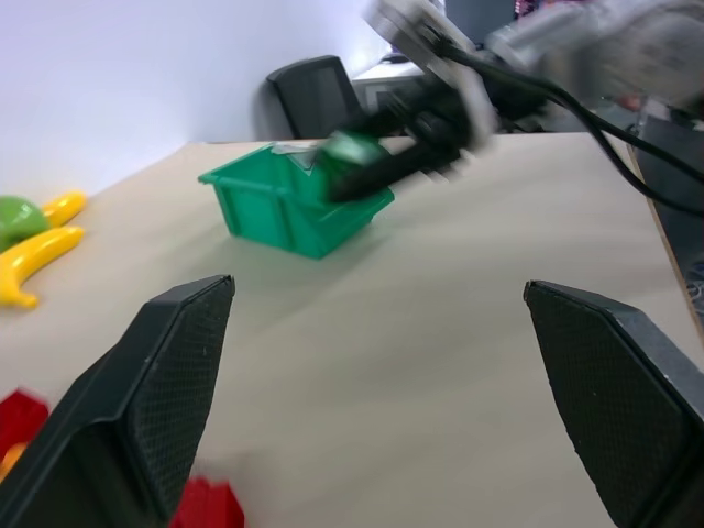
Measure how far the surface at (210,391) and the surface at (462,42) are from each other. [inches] Looks like 9.7 in.
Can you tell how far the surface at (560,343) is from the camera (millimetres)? The surface at (560,343) sits about 87 mm away.
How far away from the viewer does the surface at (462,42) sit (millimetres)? 252 mm or so.
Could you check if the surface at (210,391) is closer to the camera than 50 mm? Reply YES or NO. NO
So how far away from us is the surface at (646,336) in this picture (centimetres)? The depth is 6.7 cm.
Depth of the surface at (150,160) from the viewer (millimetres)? Depth: 796 mm.
